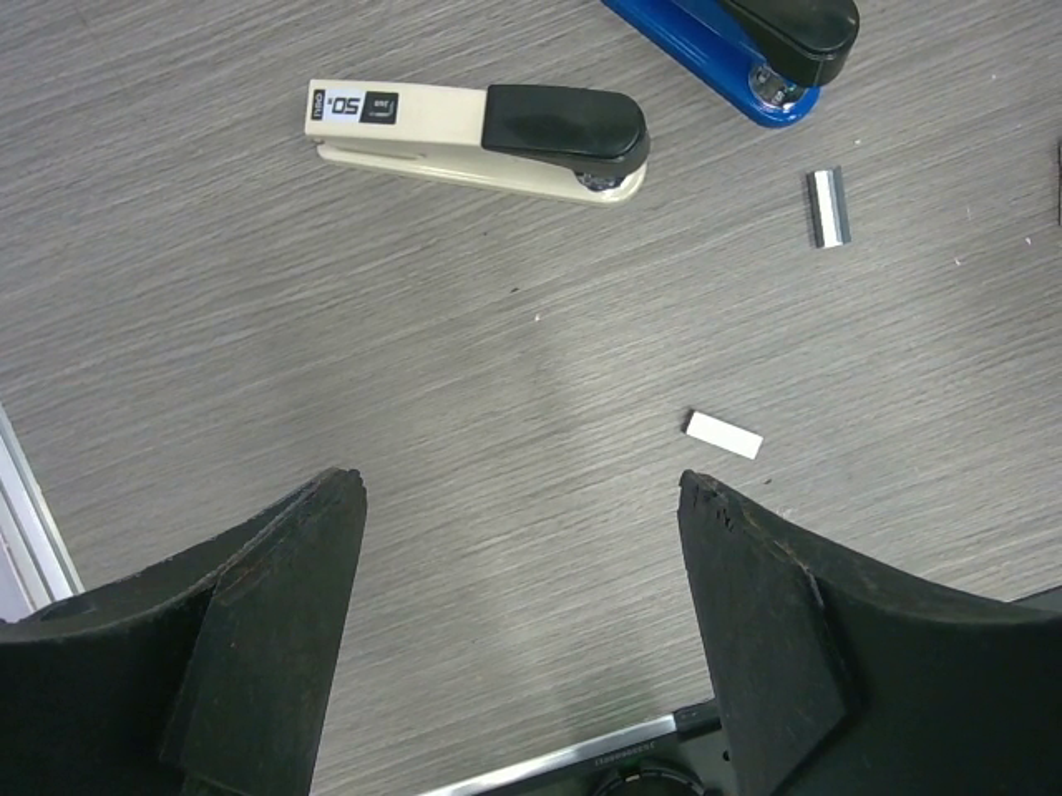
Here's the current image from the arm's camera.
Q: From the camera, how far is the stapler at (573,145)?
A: 251 millimetres
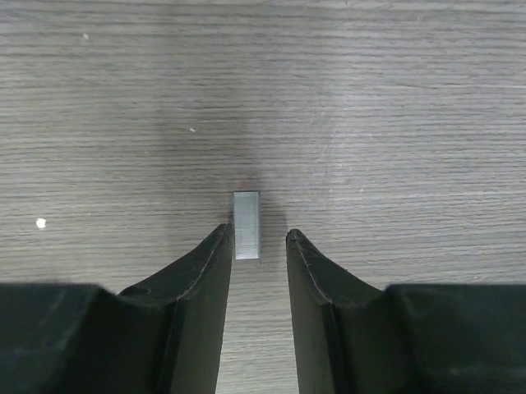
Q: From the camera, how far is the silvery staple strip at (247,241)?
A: 160 millimetres
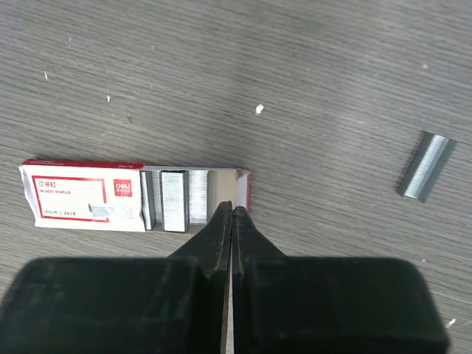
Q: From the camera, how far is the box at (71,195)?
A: 161 millimetres
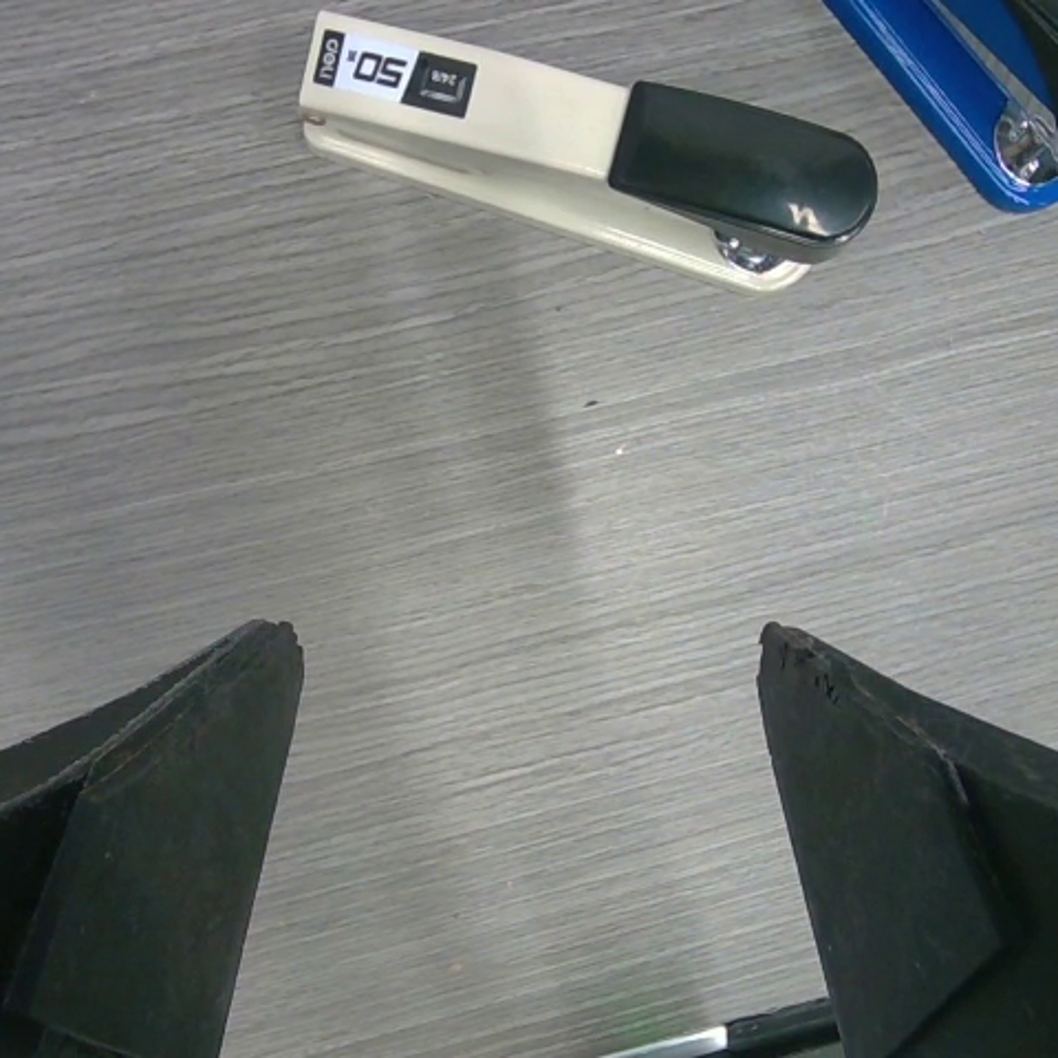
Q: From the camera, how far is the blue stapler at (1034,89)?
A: 220 millimetres
